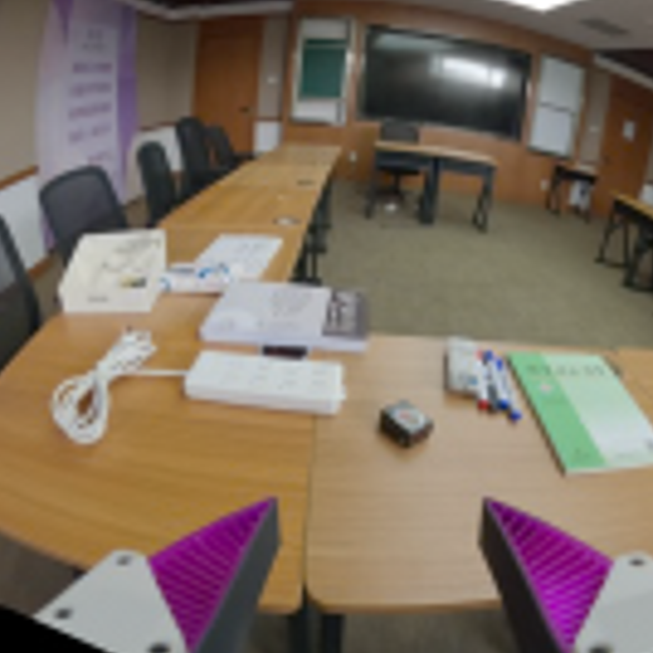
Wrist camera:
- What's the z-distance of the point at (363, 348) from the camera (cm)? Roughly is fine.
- 70 centimetres
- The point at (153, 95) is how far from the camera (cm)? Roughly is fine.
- 452 centimetres
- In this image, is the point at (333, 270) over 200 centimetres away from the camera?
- yes
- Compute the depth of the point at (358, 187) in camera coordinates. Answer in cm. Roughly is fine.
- 532 centimetres
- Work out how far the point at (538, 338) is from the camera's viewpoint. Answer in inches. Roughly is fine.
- 88 inches
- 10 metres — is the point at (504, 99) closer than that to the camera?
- yes
